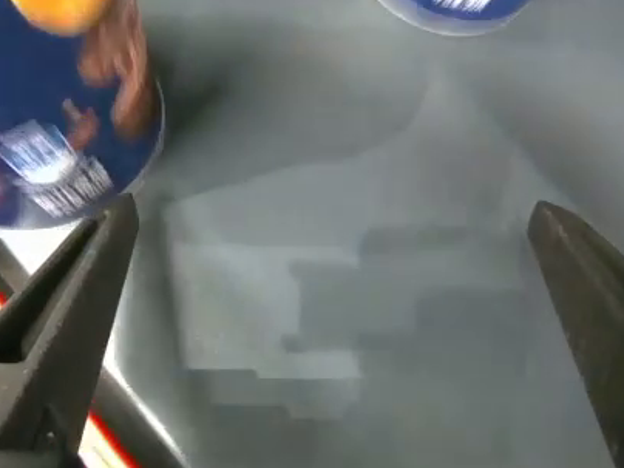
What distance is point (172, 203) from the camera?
13.6cm

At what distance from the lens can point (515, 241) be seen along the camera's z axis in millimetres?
155

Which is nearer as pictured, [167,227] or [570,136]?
[167,227]

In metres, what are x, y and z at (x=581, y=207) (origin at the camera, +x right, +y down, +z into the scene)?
(0.085, -0.008, 0.164)

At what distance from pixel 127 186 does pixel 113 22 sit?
0.161 ft

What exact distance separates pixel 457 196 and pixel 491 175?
0.047 feet

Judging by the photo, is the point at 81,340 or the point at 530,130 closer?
the point at 81,340

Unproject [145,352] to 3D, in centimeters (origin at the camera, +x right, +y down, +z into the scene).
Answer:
(-4.2, 3.0, 12.5)

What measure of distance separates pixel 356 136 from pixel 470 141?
0.037 metres

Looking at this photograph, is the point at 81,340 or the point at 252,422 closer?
the point at 81,340

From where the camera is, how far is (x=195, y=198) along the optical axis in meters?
0.137

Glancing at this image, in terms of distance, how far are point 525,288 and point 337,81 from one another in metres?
0.084

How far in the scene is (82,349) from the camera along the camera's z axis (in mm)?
89

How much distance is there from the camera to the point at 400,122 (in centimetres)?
15.7

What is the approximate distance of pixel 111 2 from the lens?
0.258ft

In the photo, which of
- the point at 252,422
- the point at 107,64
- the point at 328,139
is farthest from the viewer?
the point at 328,139

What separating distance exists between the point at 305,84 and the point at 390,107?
27 millimetres

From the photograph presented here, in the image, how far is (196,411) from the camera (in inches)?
4.89

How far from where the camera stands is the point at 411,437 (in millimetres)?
133

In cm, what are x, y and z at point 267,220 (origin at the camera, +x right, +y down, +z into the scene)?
(-1.2, -0.4, 14.0)

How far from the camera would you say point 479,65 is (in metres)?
0.168

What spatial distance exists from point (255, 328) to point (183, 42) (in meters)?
0.090

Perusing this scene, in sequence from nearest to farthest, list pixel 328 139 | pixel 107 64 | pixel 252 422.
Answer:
pixel 107 64 → pixel 252 422 → pixel 328 139
